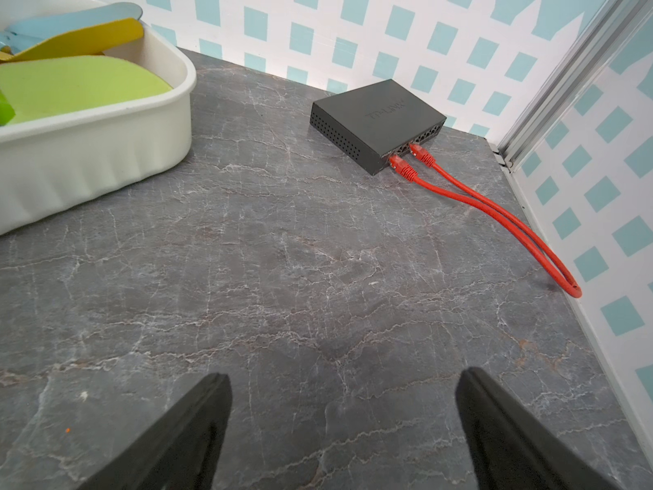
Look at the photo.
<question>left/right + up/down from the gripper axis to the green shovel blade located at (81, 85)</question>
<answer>left 176 mm, up 91 mm</answer>
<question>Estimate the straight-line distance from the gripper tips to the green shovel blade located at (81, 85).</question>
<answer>242 mm</answer>
